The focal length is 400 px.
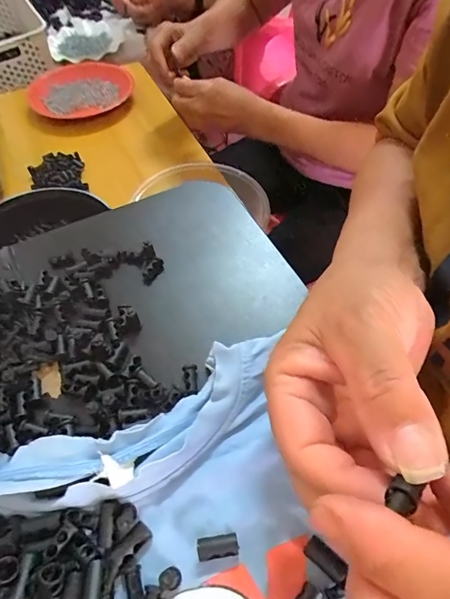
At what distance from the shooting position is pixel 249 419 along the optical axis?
0.211m

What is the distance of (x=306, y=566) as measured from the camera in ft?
0.573

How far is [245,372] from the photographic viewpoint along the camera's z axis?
21.6 cm

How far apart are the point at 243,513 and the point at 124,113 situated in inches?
30.24

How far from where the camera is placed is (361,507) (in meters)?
0.106

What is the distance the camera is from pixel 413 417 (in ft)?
0.416

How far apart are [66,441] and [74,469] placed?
0.015m

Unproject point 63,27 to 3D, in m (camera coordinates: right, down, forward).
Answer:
(-0.453, -0.763, 1.116)

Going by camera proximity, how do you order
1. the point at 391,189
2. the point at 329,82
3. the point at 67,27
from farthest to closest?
1. the point at 67,27
2. the point at 329,82
3. the point at 391,189

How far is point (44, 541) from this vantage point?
17.8cm

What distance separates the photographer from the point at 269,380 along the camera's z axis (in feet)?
0.557

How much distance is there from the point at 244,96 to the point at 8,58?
0.624 meters

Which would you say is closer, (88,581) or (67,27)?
(88,581)

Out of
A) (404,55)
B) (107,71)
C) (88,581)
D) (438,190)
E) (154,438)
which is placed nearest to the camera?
(88,581)

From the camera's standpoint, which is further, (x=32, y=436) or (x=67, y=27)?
(x=67, y=27)

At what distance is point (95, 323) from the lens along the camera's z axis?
0.799 feet

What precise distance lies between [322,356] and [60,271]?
0.191 metres

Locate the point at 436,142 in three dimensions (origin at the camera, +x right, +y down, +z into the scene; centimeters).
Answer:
(11.7, -8.7, 22.1)

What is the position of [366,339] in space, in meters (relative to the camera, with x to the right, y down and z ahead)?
(0.052, 0.015, 0.145)

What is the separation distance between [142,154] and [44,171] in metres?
0.171

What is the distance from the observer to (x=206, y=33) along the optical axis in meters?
0.741

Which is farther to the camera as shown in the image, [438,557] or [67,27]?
[67,27]

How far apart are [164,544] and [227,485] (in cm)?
3.8
